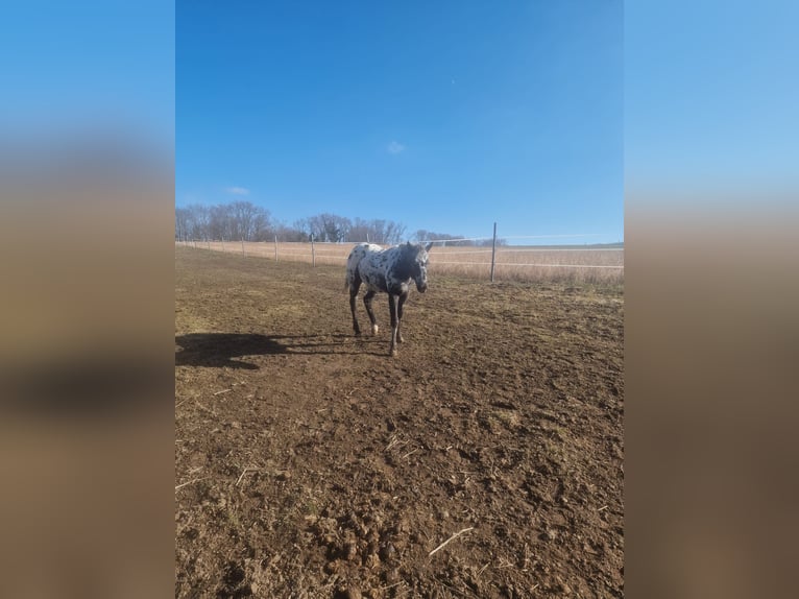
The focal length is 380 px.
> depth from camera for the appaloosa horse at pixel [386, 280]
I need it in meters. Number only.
4.54
